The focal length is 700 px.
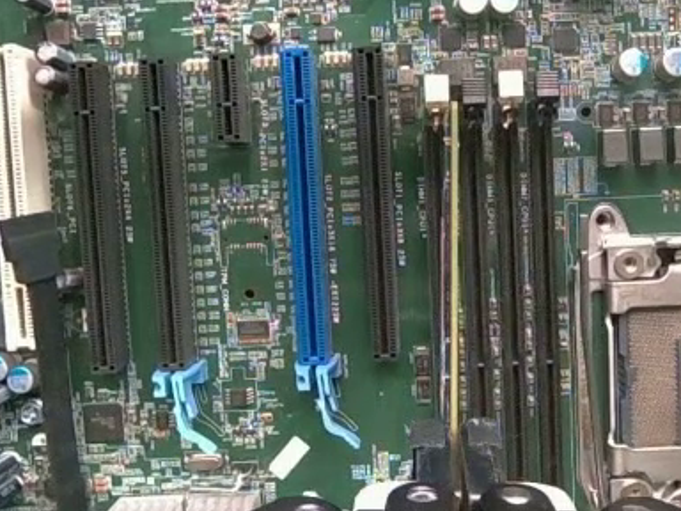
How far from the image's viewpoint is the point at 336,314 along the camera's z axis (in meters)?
0.213

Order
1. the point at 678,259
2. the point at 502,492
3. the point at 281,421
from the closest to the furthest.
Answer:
the point at 502,492 → the point at 678,259 → the point at 281,421

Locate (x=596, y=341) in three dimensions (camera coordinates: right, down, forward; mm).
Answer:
(77, 26, 205)

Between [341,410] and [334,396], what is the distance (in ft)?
0.049

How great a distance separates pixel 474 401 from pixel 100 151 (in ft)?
0.434

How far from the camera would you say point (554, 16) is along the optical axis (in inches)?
7.77

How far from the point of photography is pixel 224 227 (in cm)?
21.4

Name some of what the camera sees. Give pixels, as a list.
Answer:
- ram (456, 286)

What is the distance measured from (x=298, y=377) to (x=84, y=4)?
127 mm

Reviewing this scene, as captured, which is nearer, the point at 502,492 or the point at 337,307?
the point at 502,492

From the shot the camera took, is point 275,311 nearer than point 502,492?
No

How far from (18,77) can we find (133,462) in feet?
0.389

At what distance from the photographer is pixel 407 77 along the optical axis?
8.01 inches

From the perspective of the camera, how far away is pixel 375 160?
20.1cm

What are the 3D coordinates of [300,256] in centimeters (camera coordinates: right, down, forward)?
(-1.1, 0.0, 20.3)

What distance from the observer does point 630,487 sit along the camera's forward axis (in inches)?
8.04

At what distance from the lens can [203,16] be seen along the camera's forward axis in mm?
208

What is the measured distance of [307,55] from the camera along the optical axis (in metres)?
0.197
